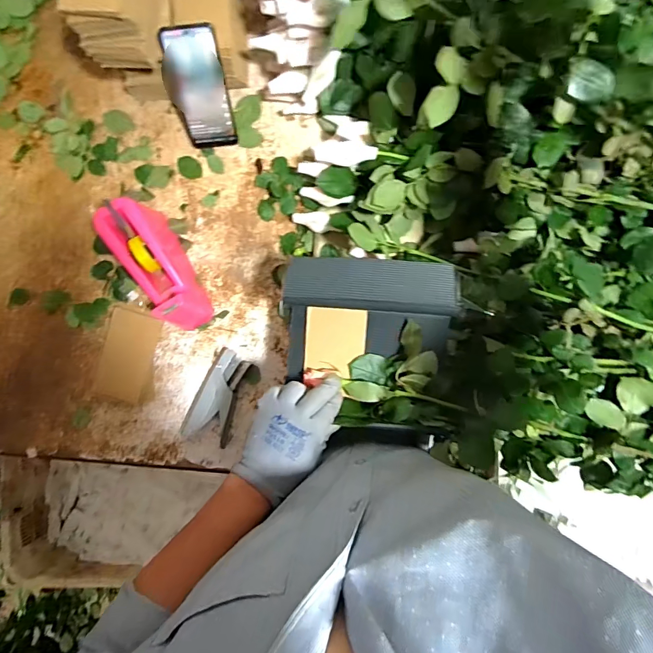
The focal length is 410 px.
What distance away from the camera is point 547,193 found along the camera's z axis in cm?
60.5

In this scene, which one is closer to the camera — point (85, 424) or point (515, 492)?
point (85, 424)

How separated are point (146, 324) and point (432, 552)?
0.584 meters

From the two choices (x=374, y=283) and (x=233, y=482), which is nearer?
(x=233, y=482)

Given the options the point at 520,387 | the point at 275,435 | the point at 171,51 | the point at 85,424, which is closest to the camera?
the point at 275,435

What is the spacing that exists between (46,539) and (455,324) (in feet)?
4.472

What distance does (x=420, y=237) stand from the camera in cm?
65.4

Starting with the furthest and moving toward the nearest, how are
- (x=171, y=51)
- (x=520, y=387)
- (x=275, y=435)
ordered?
(x=171, y=51)
(x=520, y=387)
(x=275, y=435)

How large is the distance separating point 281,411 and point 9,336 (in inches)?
22.04

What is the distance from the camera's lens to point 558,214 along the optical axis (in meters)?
0.628

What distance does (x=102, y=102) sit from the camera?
2.295 feet

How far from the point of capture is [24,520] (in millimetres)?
1151

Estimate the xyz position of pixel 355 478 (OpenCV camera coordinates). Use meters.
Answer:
(0.029, 0.152, 0.415)

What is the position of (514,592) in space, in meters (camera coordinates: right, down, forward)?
(0.106, 0.151, 0.234)

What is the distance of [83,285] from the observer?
0.682 meters

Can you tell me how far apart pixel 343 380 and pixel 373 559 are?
0.271 m

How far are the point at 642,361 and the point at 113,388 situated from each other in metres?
0.780

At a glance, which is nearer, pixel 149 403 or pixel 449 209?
pixel 449 209

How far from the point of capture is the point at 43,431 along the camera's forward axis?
0.670 meters

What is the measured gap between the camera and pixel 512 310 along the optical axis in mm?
565

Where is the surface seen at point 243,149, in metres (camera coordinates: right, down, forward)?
(-0.139, -0.297, 0.694)

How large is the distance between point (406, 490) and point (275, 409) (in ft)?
0.545

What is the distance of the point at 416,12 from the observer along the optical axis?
1.619ft
